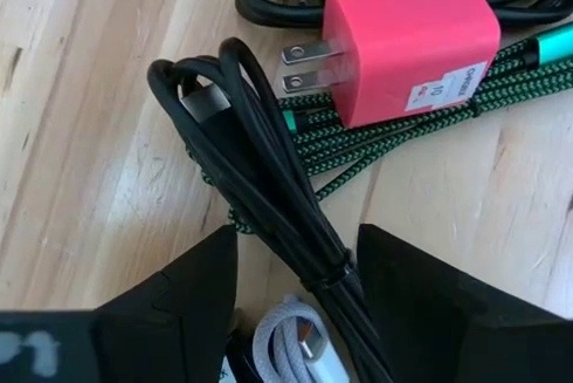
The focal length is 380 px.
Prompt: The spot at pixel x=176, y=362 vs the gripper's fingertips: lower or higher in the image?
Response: Lower.

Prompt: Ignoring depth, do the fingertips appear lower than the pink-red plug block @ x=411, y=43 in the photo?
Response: Yes.

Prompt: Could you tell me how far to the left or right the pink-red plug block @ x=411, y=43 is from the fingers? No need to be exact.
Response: Right by 3 centimeters.

